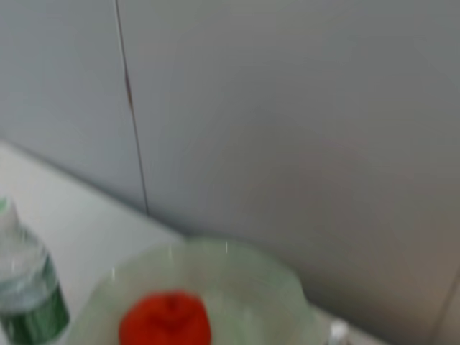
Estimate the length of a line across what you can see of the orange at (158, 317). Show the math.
Actual size: about 8.2 cm
Endpoints: (123, 317), (208, 317)
Size in the image = 208 - 123 = 85 px
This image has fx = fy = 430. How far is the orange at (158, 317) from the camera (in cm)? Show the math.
Distance = focal length * actual size / size in the image = 430 * 8.2 / 85 = 41.5 cm
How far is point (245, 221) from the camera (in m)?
0.498
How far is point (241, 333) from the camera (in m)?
0.454
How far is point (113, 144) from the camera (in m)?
0.593
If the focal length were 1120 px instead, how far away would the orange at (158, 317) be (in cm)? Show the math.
Distance = focal length * actual size / size in the image = 1120 * 8.2 / 85 = 108.0 cm
